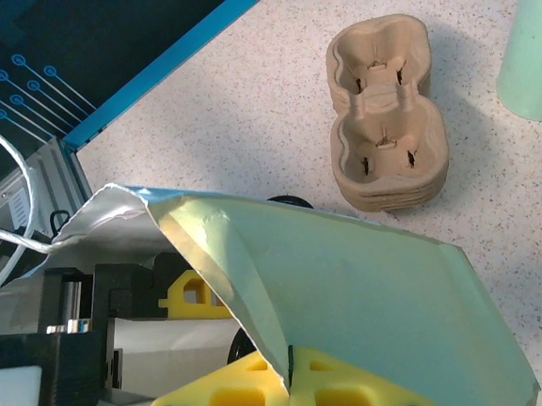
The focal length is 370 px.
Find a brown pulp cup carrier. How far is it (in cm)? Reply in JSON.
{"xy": [386, 117], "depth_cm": 36.8}
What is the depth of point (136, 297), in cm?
13.1
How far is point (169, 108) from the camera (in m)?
0.597
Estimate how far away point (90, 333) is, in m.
0.122
